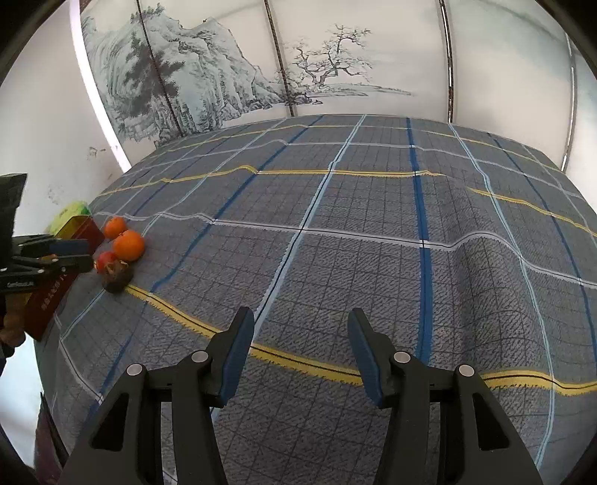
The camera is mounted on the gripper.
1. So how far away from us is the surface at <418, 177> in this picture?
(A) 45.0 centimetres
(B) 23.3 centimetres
B
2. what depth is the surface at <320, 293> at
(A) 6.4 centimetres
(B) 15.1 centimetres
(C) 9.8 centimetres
B
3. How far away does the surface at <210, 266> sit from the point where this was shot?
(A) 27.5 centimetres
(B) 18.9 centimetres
B
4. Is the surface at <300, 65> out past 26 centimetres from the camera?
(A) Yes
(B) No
A
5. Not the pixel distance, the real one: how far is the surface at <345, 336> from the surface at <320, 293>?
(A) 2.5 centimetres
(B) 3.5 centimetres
B
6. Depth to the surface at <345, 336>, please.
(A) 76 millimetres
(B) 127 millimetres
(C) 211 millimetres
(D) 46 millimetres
B
